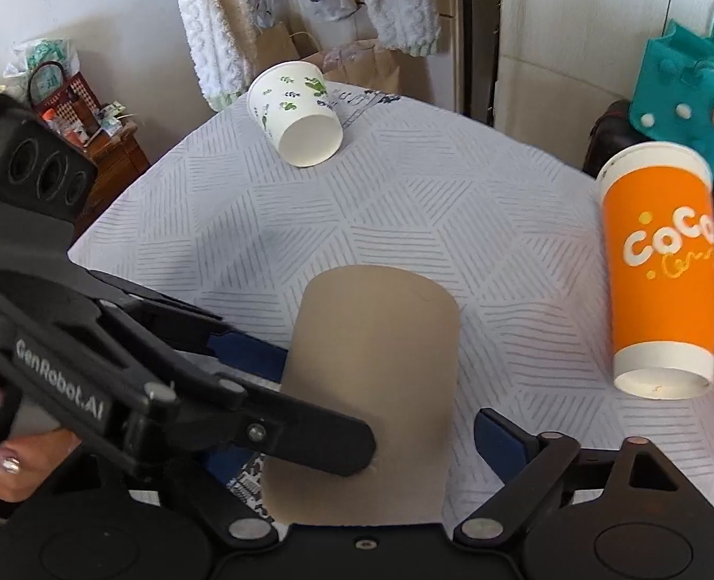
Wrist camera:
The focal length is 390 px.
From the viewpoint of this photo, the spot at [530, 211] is 10.0 in away.
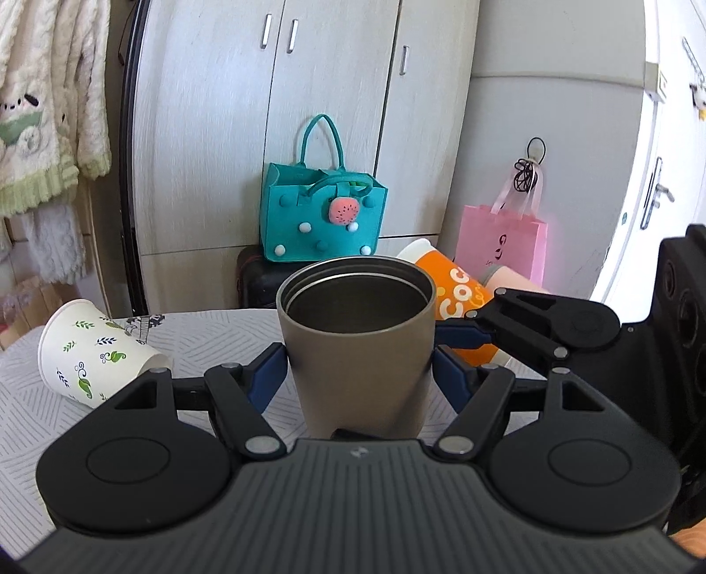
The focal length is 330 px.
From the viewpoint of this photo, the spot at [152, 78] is 22.2 in away.
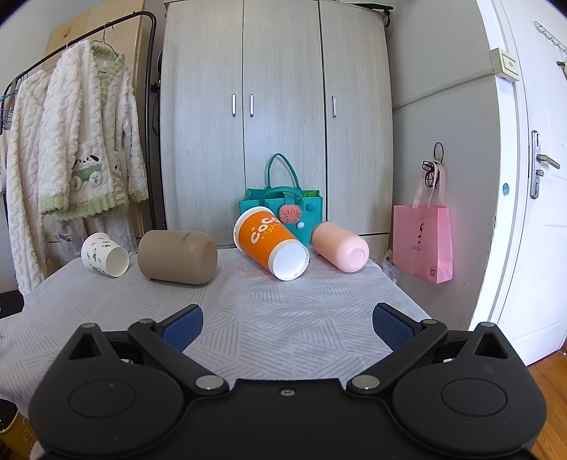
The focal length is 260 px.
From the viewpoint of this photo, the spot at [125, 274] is 15.0 in away.
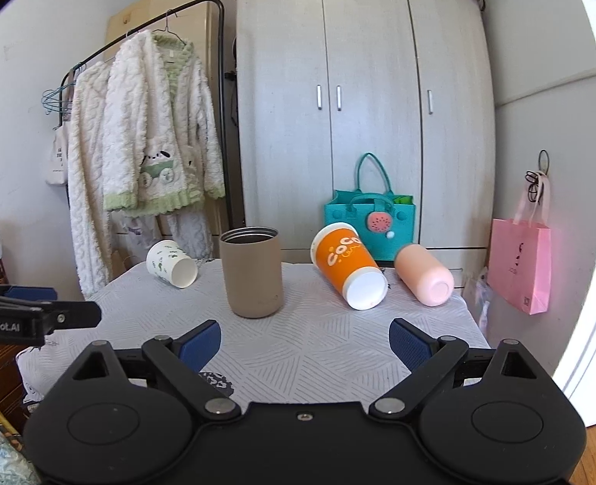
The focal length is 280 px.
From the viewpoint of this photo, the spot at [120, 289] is 16.9 in away.
